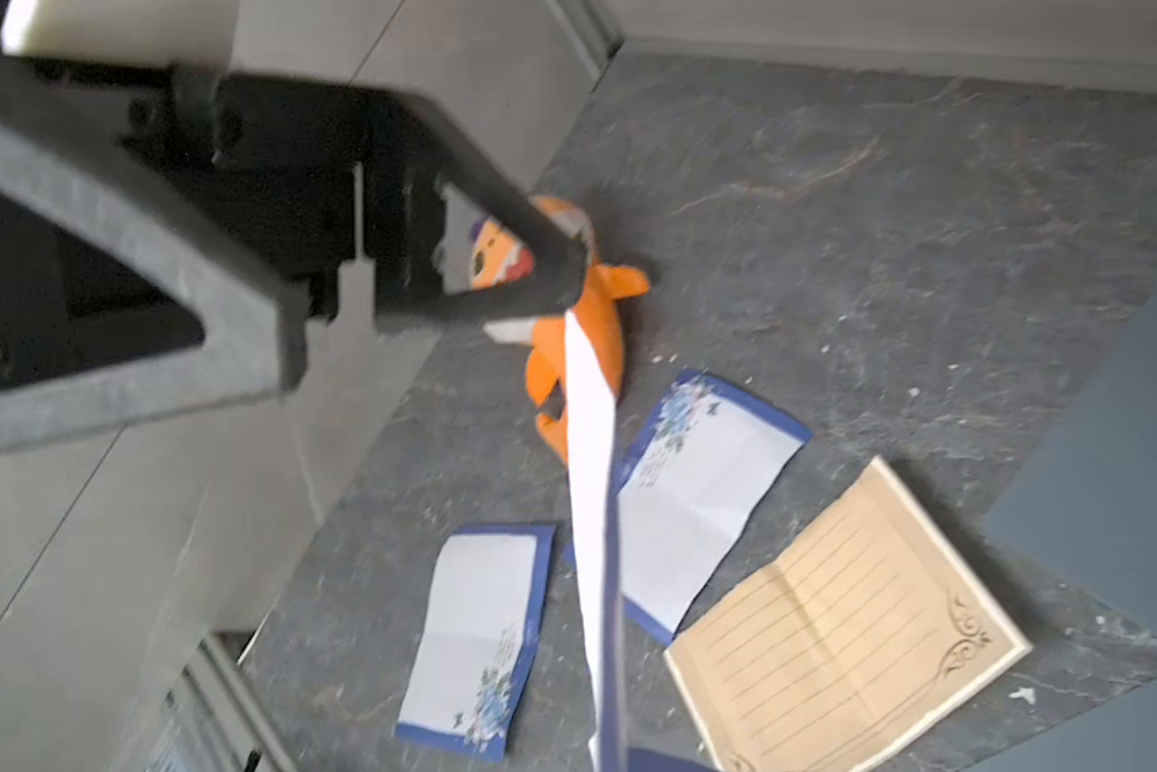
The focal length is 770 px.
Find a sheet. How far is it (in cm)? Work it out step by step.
Location: (861, 636)
Opposite edges: (764, 567), (906, 744)
Size in pixels = √((906 − 764)² + (744 − 567)²) = 227 px
Real size ≈ 12.9 cm
Distance = focal length × real size / size in pixels = 770 × 12.9 / 227 = 43.8 cm
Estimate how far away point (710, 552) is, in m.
0.531
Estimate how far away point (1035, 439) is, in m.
0.448
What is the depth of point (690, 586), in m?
0.529
